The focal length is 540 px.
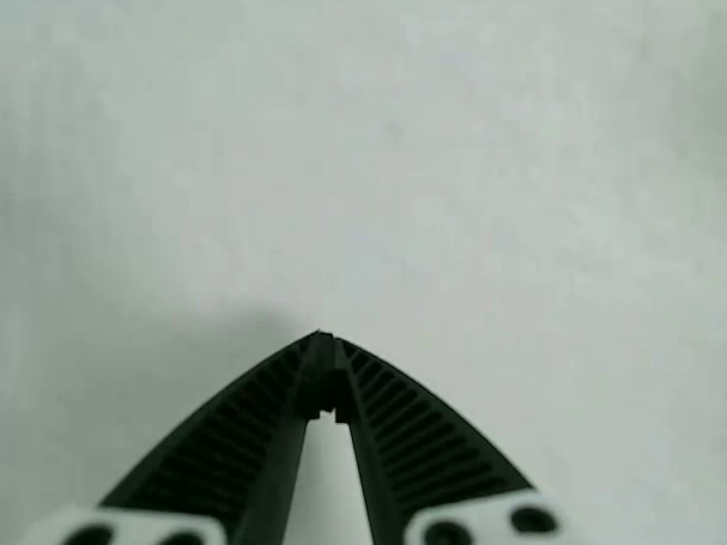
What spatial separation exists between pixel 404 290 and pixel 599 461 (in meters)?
0.08

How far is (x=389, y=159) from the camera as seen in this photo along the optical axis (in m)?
0.17

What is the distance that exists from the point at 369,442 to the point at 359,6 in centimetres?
13.8

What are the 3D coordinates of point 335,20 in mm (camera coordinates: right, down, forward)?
(-9, -80, 172)

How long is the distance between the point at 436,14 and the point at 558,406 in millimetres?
130

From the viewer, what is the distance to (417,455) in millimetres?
92

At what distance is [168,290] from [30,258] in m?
0.04

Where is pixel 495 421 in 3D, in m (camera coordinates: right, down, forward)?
(0.040, 0.046, 0.169)

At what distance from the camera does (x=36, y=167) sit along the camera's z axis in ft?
0.55

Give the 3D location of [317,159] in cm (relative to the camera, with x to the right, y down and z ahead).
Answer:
(-1.4, -3.5, 16.7)

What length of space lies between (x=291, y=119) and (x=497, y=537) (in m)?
0.13

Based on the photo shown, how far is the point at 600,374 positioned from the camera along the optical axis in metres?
0.17

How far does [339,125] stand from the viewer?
16.9 centimetres

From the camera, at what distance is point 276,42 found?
0.17 metres

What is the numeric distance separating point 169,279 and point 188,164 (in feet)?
0.12

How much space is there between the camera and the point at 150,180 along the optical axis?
16.8 centimetres

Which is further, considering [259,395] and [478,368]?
[478,368]

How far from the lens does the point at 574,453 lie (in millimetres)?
168

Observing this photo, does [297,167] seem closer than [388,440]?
No

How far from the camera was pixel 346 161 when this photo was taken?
0.550 feet

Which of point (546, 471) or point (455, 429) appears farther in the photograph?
point (546, 471)
